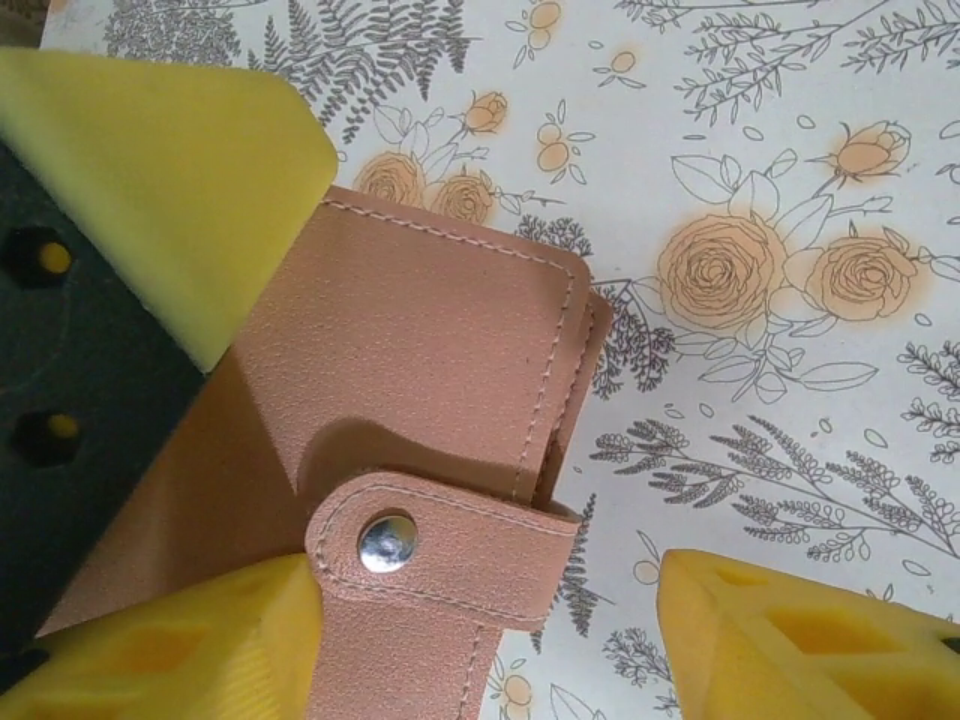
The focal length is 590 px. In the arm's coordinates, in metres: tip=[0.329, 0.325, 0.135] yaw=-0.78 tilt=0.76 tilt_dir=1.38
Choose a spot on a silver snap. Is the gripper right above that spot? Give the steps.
Silver snap: at (386, 540)
Going straight down, the gripper lands at: (491, 582)
Error right in the image ~ -0.008 m
Error up in the image ~ 0.008 m
Image right, in the arm's axes = (cos(yaw), sin(yaw)) = (cos(-0.78), sin(-0.78)) = (0.711, -0.703)
Image up, in the arm's axes = (-sin(yaw), cos(yaw)) = (0.703, 0.711)
Move = error right * image right + error up * image up = -0.008 * (0.711, -0.703) + 0.008 * (0.703, 0.711) = (0.000, 0.011) m
Target = tip + move = (0.329, 0.325) + (0.000, 0.011) = (0.329, 0.336) m
Length of the move = sqrt(0.000**2 + 0.011**2) = 0.011 m
Lined up (within 0.02 m)? 0.011 < 0.02, so yes
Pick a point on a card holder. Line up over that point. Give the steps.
Card holder: at (404, 353)
Going straight down, the gripper lands at: (491, 582)
Error right in the image ~ -0.003 m
Error up in the image ~ 0.034 m
Image right, in the arm's axes = (cos(yaw), sin(yaw)) = (cos(-0.78), sin(-0.78)) = (0.711, -0.703)
Image up, in the arm's axes = (-sin(yaw), cos(yaw)) = (0.703, 0.711)
Move = error right * image right + error up * image up = -0.003 * (0.711, -0.703) + 0.034 * (0.703, 0.711) = (0.022, 0.026) m
Target = tip + move = (0.329, 0.325) + (0.022, 0.026) = (0.351, 0.351) m
Length of the move = sqrt(0.022**2 + 0.026**2) = 0.034 m
Lined up already (within 0.02 m)? 0.034 >= 0.02, so no
